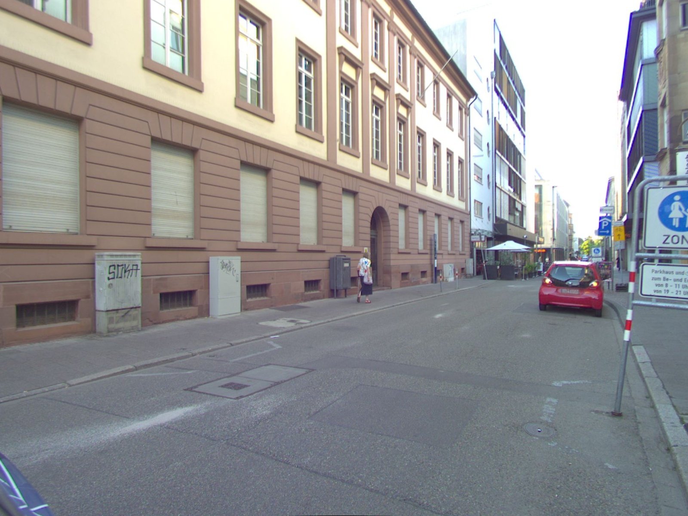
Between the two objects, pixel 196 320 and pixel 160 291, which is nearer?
pixel 160 291

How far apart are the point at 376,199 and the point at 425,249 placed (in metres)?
6.79

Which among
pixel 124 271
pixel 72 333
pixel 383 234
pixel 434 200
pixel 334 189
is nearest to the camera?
pixel 72 333

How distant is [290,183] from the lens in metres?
13.5

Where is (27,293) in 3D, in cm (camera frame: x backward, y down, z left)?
(-721, 57, 531)

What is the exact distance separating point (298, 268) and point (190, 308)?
440 cm

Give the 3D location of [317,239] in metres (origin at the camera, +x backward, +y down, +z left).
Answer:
(-15.13, -0.63, 0.91)

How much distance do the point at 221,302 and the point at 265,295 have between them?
7.34 ft

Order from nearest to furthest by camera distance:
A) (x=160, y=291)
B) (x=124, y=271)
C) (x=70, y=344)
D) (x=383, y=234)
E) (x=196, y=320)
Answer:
(x=70, y=344) → (x=124, y=271) → (x=160, y=291) → (x=196, y=320) → (x=383, y=234)

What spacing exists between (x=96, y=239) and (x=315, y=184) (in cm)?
813

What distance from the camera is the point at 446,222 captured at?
90.4 ft

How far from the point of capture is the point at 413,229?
2260 cm

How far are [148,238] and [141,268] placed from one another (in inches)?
25.4

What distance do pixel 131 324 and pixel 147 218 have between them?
2.21 meters

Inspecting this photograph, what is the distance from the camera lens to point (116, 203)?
861 centimetres

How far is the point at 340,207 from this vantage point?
52.6 feet

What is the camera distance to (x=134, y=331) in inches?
335

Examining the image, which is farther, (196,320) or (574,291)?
(574,291)

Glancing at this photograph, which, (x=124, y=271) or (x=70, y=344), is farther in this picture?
(x=124, y=271)

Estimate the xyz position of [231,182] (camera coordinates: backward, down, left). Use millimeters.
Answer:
(-11288, -1936, 2960)

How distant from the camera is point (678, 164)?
14371mm

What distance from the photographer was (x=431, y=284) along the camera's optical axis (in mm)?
24407

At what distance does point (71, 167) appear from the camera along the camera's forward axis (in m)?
8.08
